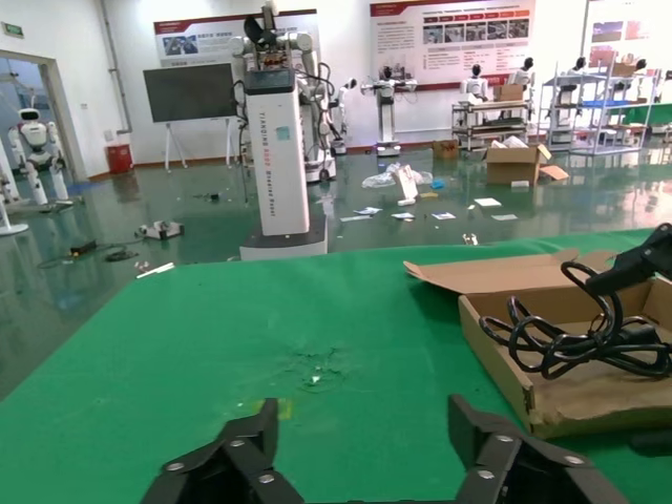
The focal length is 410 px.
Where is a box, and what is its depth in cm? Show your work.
Position in the image: (509, 165)
Edges: (488, 167), (539, 165)
Apparent size = √((539 - 488)² + (167 - 165)²) = 51 px
Actual size ≈ 48.9 cm
Distance from the camera = focal length · actual size / apparent size = 410 · 48.9 / 51 = 393.1 cm
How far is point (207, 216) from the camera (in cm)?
407.9
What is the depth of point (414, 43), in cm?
581.1
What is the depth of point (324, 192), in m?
4.41
